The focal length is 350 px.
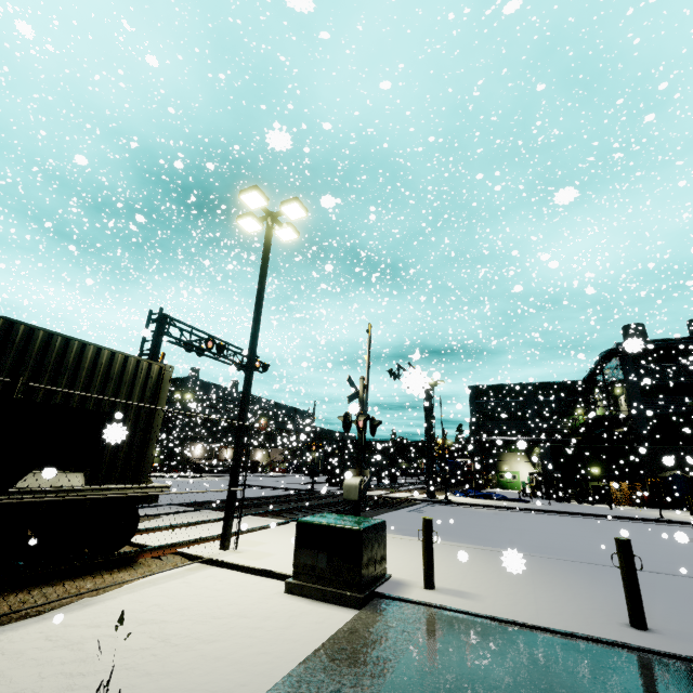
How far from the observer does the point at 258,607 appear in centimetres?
547

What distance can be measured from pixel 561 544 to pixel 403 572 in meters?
8.79

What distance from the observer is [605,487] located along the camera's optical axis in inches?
1106

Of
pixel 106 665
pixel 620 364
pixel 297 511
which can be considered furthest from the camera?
pixel 620 364

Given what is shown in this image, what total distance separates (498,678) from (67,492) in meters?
6.95

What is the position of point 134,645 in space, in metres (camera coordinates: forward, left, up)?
(4.21, 2.58, -3.64)

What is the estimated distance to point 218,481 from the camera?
38.8 m

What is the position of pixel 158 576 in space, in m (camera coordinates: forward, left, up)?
(6.71, 3.64, -4.45)

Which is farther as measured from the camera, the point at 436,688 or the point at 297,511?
the point at 297,511

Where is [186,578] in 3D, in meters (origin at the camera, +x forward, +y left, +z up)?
(6.66, 3.07, -4.47)

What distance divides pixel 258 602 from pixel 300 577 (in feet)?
2.65

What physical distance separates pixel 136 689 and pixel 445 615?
163 inches

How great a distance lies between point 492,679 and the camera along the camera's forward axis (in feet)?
12.3

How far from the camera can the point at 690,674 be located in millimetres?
4031

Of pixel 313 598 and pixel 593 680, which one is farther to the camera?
pixel 313 598

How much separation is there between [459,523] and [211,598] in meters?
13.6

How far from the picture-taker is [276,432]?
237 feet

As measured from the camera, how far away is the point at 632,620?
505 cm

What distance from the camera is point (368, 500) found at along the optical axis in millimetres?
23562

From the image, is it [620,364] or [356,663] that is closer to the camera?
[356,663]

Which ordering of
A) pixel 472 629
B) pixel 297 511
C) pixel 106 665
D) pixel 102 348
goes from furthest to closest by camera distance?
pixel 297 511 → pixel 102 348 → pixel 472 629 → pixel 106 665

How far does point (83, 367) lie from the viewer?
663cm

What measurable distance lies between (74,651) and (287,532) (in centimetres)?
728
